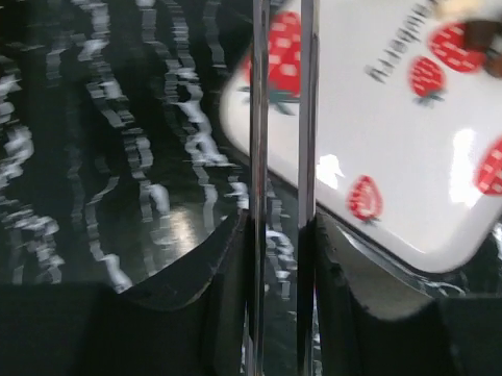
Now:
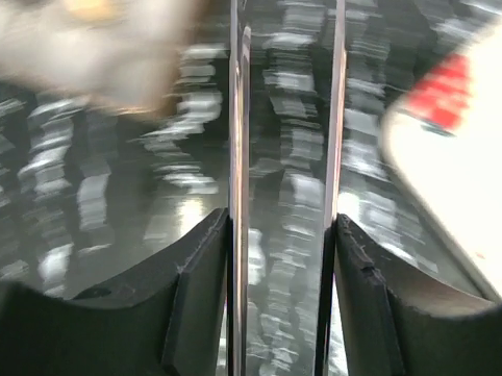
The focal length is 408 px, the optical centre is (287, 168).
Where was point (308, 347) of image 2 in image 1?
hidden
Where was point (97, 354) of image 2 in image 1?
on the gripper
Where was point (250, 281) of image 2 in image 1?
hidden
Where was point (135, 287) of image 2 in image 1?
on the gripper
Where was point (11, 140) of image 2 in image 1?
out of view
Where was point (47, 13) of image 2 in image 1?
out of view
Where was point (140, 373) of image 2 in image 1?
on the gripper
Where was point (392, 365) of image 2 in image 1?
on the gripper
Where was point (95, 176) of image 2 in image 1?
out of view
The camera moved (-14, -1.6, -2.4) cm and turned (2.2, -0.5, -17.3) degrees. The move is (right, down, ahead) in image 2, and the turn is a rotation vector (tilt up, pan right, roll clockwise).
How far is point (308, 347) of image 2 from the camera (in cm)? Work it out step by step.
In image 1: hidden, so can't triangulate
Depth by eye ≈ 38.1 cm
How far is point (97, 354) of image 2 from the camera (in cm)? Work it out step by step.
In image 1: it moves with the camera, so can't triangulate
Depth by eye ≈ 5.2 cm
